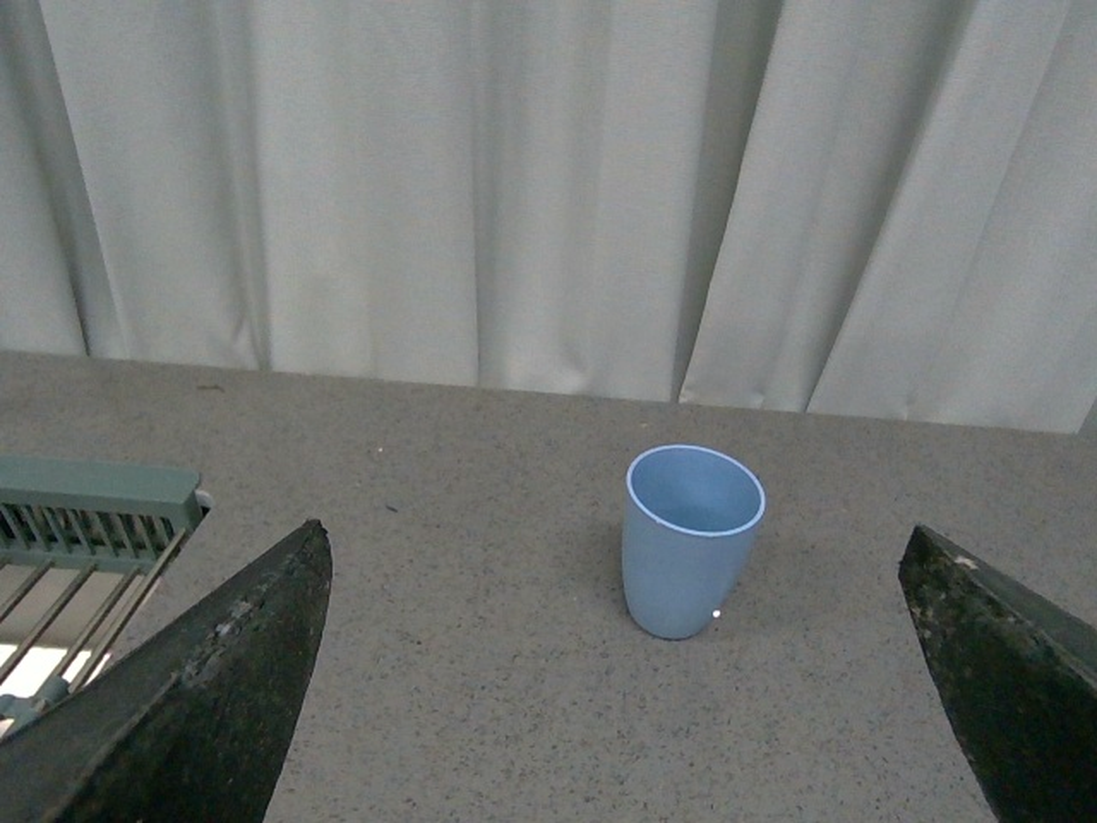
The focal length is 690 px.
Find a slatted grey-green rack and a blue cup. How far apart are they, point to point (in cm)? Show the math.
Slatted grey-green rack: pixel (81, 515), depth ~ 49.3 cm
Blue cup: pixel (695, 506), depth ~ 43.8 cm
Offset in the image plane ~ 43.4 cm
Depth offset = 49.3 - 43.8 = 5.5 cm
Straight-line distance = sqrt(offset in the image plane**2 + depth offset**2) = sqrt(43.4**2 + 5.5**2) = 43.7 cm
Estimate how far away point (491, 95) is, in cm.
52.8
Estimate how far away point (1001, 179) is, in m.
0.523
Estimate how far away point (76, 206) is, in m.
0.600
